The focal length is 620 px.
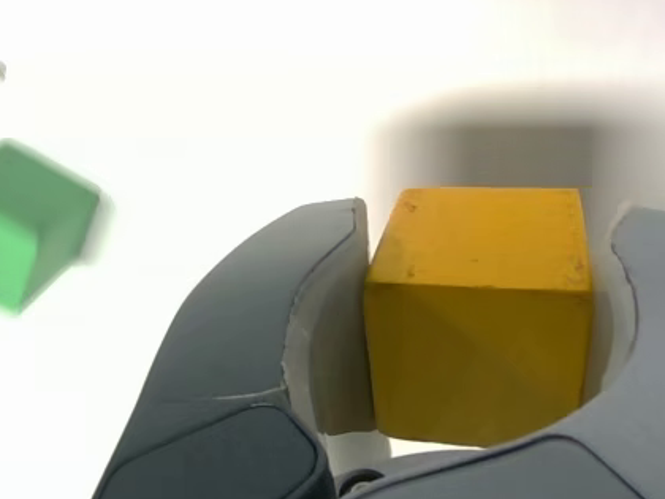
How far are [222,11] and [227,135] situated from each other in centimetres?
4.1

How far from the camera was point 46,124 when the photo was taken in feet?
0.77

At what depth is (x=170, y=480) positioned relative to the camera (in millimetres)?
68

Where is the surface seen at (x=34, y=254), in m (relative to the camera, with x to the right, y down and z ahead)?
(-0.100, 0.002, 0.216)

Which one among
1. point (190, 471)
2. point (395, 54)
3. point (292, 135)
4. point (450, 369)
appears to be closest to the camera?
point (190, 471)

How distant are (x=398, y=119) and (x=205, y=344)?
0.459 feet

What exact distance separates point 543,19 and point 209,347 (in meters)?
0.15

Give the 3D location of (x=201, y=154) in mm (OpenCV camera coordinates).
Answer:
(-47, -34, 229)

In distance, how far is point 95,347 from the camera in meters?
0.29

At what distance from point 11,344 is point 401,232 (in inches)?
9.69

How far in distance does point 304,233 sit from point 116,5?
14.3cm

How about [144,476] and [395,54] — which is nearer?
[144,476]

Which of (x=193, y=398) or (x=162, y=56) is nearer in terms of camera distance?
(x=193, y=398)

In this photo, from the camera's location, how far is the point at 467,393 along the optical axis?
0.11 meters

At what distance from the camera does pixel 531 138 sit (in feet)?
0.66

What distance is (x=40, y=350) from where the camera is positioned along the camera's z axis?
29.7 cm

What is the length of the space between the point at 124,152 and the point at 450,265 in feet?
0.54

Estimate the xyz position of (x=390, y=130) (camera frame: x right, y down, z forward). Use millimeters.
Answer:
(20, -40, 210)

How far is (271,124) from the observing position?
21.8cm

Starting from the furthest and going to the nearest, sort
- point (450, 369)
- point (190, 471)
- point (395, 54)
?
point (395, 54) → point (450, 369) → point (190, 471)

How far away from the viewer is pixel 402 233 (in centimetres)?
11.9

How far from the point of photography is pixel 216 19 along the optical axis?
0.20 m

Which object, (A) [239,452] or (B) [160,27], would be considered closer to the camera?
(A) [239,452]
